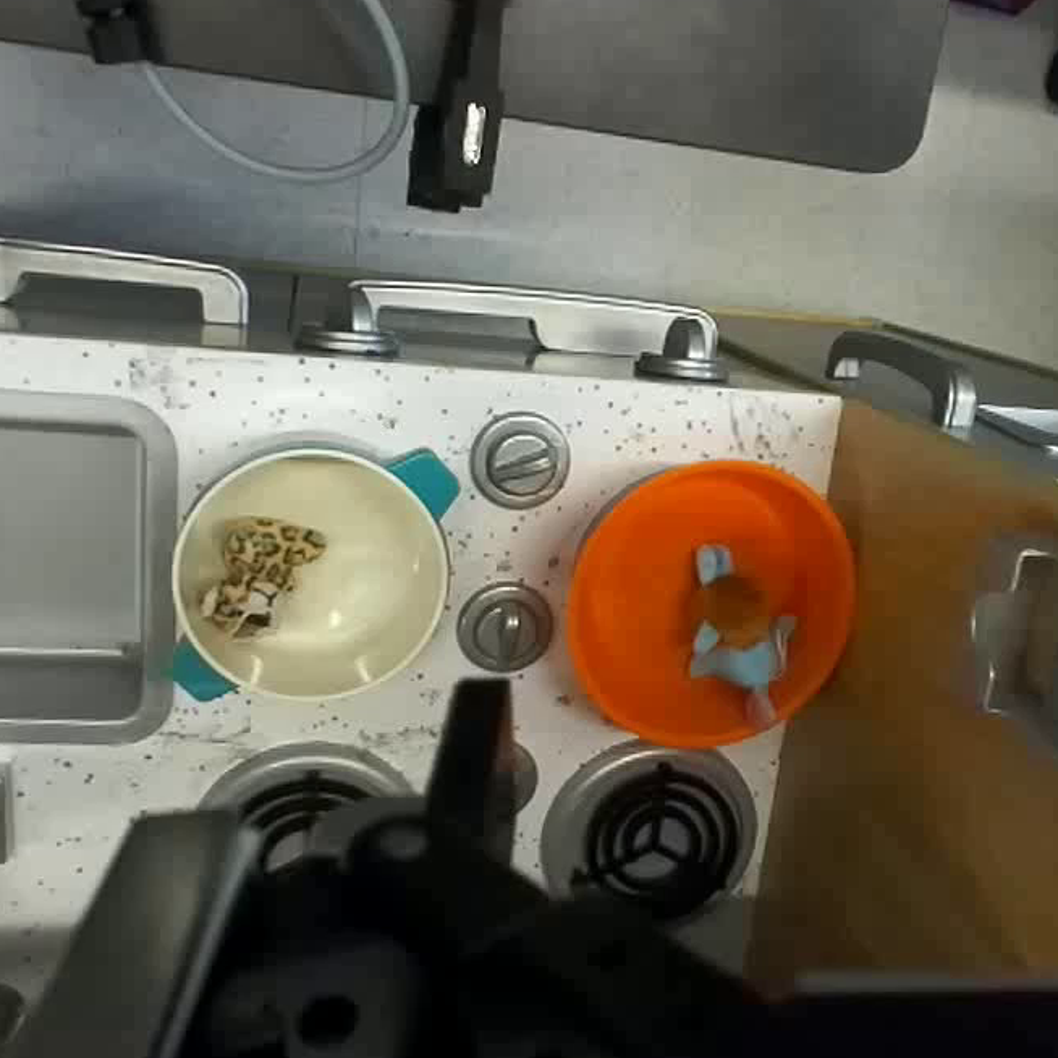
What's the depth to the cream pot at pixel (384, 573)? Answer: Approximately 23.4 inches
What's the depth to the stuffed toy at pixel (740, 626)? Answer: Approximately 25.6 inches
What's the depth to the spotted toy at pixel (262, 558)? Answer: Approximately 22.2 inches
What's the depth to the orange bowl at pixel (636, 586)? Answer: Approximately 25.3 inches
